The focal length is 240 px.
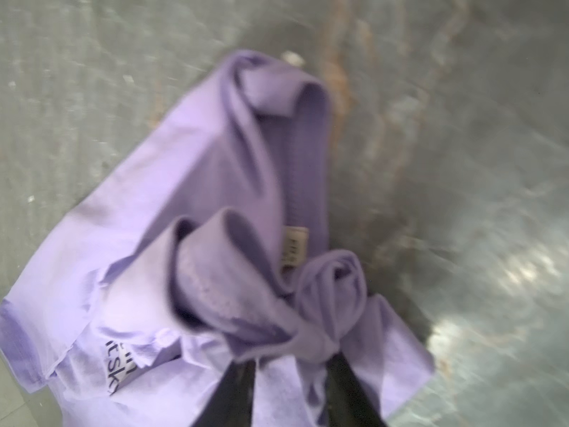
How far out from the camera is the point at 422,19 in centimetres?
7.8

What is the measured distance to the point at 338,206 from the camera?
0.106 meters

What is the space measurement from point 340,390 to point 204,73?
13.8 cm

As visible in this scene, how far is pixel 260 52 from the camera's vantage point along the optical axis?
0.106m

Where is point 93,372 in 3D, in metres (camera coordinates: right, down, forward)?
(-0.176, 0.137, 0.224)

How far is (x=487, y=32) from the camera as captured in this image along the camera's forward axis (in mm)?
71

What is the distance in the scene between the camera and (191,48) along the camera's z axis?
12.3 centimetres

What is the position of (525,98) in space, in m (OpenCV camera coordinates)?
(0.072, -0.032, 0.071)

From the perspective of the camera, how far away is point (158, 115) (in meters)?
0.146

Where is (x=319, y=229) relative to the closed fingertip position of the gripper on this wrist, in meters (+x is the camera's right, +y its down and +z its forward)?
(0.015, -0.044, 0.015)

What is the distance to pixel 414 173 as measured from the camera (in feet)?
0.292

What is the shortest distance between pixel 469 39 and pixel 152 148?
157 millimetres

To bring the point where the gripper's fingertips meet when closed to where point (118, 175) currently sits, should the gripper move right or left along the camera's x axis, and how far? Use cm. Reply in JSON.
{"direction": "left", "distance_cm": 11.8}

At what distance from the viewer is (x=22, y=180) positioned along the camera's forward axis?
26.7cm

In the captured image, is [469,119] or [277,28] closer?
[469,119]

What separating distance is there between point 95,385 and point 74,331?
51 millimetres

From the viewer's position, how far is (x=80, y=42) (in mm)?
165

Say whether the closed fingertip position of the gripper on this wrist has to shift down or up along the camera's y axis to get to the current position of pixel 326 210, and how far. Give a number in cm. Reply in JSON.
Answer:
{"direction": "up", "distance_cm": 5.2}

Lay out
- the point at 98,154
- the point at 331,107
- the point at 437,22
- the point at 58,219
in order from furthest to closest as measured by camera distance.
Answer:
1. the point at 58,219
2. the point at 98,154
3. the point at 331,107
4. the point at 437,22

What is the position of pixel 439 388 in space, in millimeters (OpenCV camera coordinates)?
(67, 71, 103)

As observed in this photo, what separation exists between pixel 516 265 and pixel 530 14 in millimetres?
72

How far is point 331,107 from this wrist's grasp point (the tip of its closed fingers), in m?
0.093

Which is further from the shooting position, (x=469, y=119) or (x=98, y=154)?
(x=98, y=154)

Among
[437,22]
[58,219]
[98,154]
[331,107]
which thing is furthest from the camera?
[58,219]

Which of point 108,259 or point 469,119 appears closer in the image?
point 469,119

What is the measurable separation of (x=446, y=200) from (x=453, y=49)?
0.046m

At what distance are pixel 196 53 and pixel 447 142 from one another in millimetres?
122
